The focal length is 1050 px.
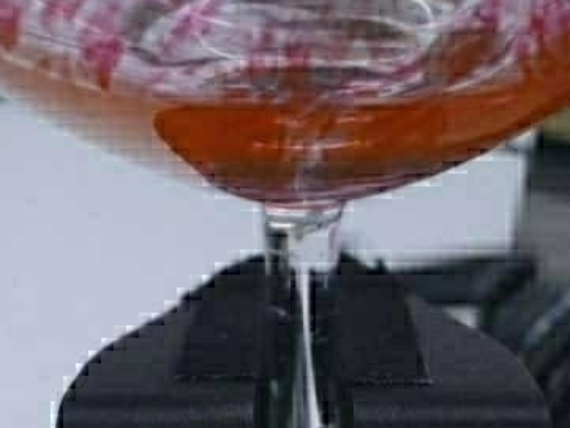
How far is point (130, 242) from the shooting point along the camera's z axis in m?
0.90

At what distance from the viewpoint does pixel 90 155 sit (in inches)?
40.75

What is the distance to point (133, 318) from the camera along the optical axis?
0.80m

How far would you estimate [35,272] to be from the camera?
83.9 cm

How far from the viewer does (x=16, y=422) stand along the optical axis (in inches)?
26.50

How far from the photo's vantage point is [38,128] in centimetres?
108.0

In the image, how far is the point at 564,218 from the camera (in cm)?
300.0

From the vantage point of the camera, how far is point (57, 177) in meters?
0.99
